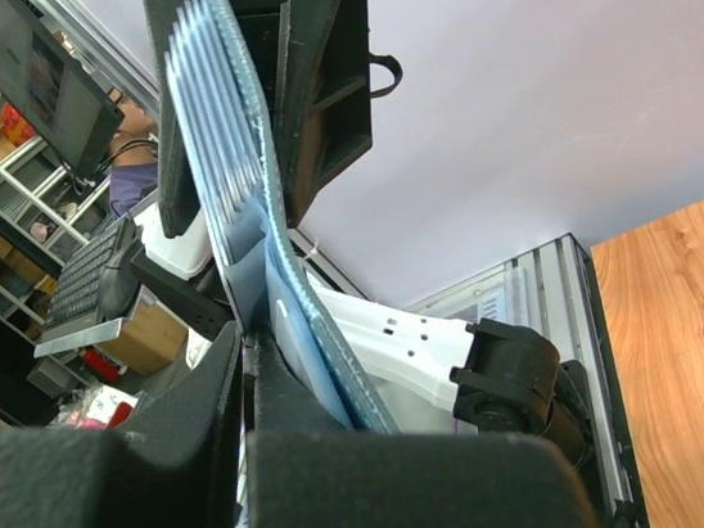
Q1. Could you estimate how far the holder near [213, 100] is from the camera? In millimeters, please. Reply in plain English.
A1. About 116 mm.

Q2. Could you estimate how far point [184, 84] is from the camera? In millimeters, please. Reply in plain English.
A2. About 118 mm.

Q3. Could you estimate how far point [594, 253] is from the camera? In millimeters, please. Reply in plain English.
A3. About 692 mm.

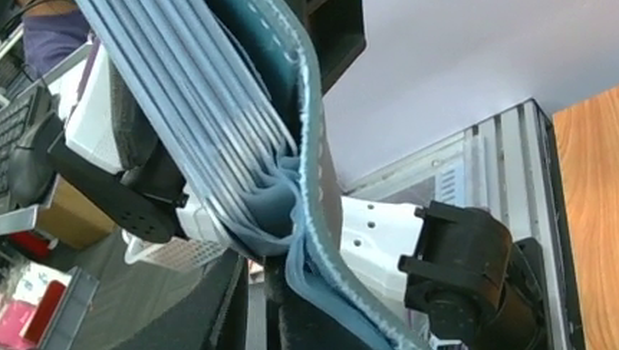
Q4. Could you estimate how far point [375, 66] is from the camera? In millimeters, please. Reply in plain English.
A4. About 739 mm.

Q5. Could you estimate how far point [424, 82] is from the camera? In millimeters, please. Reply in plain English.
A5. About 744 mm.

Q6. Could you estimate how far point [375, 171] is from the camera? In millimeters, please. Reply in plain English.
A6. About 858 mm.

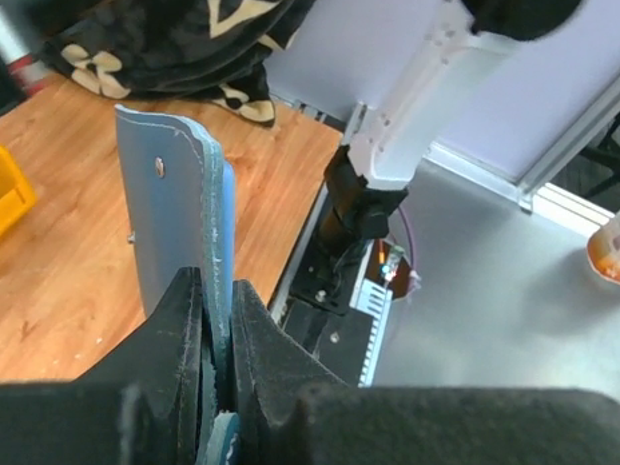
Q7. Could you estimate how far the card holder near [181, 201] is from the camera? In millimeters, please. Reply in plain English.
A7. About 151 mm.

Q8. Could you estimate how far point [456, 274] is from the camera? In millimeters, please. Reply in plain English.
A8. About 798 mm.

Q9. Could you estimate how far point [464, 79] is from the camera? In millimeters, please. Reply in plain English.
A9. About 510 mm.

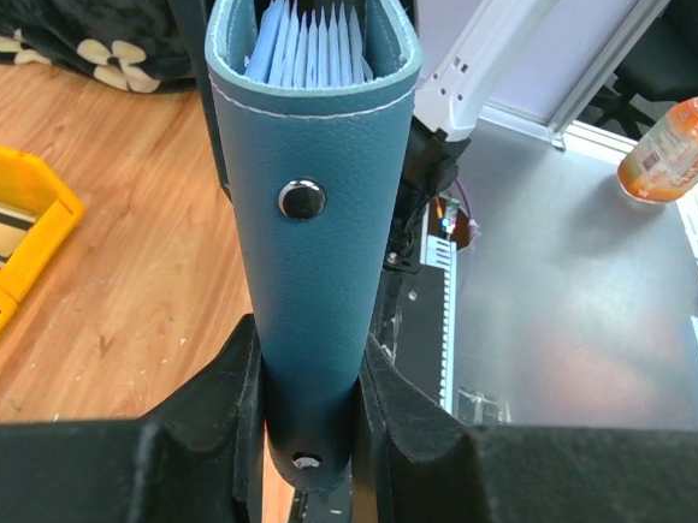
Q10. Could you estimate how far the orange drink bottle near [684, 146] is from the camera? In millimeters, please. Reply in plain English.
A10. About 750 mm.

Q11. Could you estimate how far point [607, 159] is from the camera? In millimeters, please. Reply in plain English.
A11. About 885 mm.

Q12. Could you estimate how far point [491, 63] is from the camera? In millimeters, please. Reply in plain English.
A12. About 487 mm.

